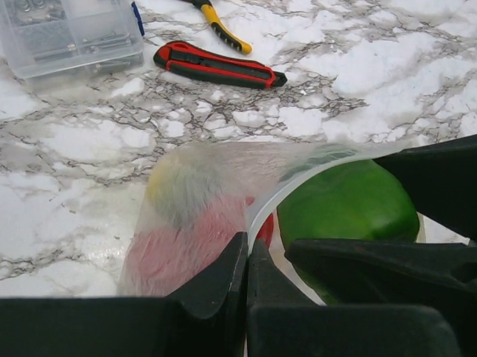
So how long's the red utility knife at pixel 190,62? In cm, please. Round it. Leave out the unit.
15
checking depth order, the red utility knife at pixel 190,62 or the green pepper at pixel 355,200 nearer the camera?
green pepper
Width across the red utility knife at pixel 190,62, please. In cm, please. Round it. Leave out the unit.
3
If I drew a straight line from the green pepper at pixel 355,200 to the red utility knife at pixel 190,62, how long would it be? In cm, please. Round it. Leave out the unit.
31
